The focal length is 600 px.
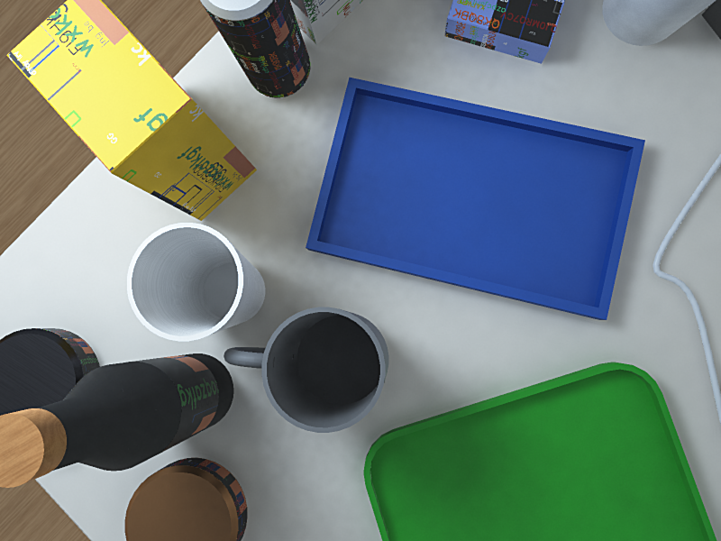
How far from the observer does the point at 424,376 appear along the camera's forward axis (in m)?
0.468

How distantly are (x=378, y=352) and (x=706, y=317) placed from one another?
27.1cm

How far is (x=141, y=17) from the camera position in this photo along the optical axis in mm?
1360

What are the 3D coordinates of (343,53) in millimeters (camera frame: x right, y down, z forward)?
(-14, -179, 497)

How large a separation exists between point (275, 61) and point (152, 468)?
1.071 ft

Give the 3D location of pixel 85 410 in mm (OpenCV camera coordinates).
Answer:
(-133, 68, 289)

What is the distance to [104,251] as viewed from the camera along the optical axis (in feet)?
1.623

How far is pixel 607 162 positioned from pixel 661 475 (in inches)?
9.46

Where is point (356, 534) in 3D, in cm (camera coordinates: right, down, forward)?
(-0.3, 20.2, 46.0)

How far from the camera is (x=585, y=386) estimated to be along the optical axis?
0.456 meters

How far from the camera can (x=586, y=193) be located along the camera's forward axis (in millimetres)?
470

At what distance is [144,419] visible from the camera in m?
0.324

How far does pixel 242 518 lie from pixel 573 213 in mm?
344

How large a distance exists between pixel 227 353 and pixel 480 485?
218mm

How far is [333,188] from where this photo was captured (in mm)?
483

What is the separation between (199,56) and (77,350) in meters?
0.259

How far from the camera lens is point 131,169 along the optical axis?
13.76 inches

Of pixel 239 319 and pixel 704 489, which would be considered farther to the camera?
pixel 704 489

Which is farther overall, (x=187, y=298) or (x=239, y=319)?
(x=187, y=298)

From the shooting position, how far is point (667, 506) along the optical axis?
44.4 centimetres
